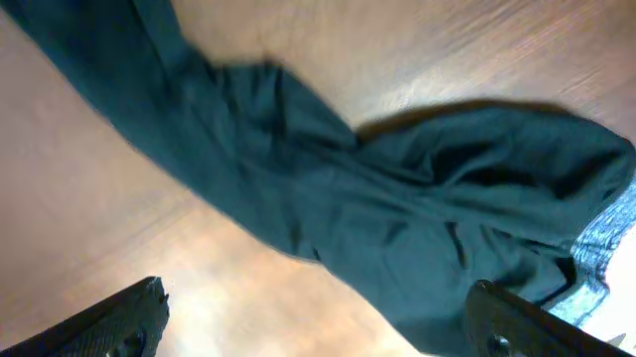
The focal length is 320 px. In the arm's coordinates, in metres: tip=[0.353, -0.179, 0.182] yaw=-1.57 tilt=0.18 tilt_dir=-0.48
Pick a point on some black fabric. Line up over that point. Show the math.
Black fabric: at (455, 202)
Going straight down, the gripper lands at: (297, 159)
Error right in the image ≈ 0.141 m
Error up in the image ≈ -0.040 m
Image right, in the arm's axes = (cos(yaw), sin(yaw)) = (cos(-1.57), sin(-1.57)) = (0.001, -1.000)
Image up, in the arm's axes = (-sin(yaw), cos(yaw)) = (1.000, 0.001)
Move = error right · image right + error up · image up = 0.141 · (0.001, -1.000) + (-0.040) · (1.000, 0.001) = (-0.040, -0.141) m
Target = tip + move = (0.353, -0.179) + (-0.040, -0.141) = (0.313, -0.320) m
Distance to move = √((-0.040)² + (-0.141)²) = 0.147 m
Lined up before the move (within 0.02 m)? 0.147 ≥ 0.02, so no
